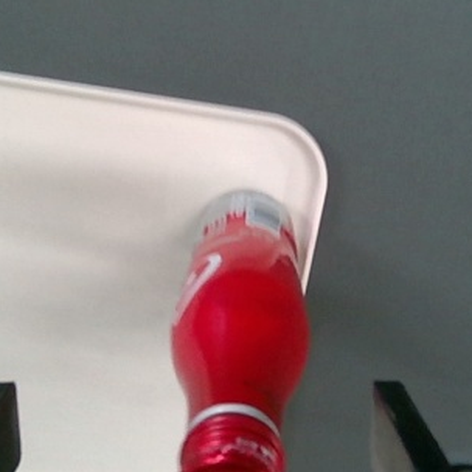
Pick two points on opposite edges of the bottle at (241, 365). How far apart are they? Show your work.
Actual span ≈ 4.6 cm
Endpoints: (174, 365), (305, 365)
Span in pixels = 305 - 174 = 131 px
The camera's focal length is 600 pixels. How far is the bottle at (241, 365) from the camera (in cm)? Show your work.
Depth = focal length × actual span / span in pixels = 600 × 4.6 / 131 = 21.1 cm
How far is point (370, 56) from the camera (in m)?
0.297
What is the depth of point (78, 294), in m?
0.333
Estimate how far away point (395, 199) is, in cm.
31.7
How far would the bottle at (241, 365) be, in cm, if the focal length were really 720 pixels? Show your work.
Depth = focal length × actual span / span in pixels = 720 × 4.6 / 131 = 25.3 cm
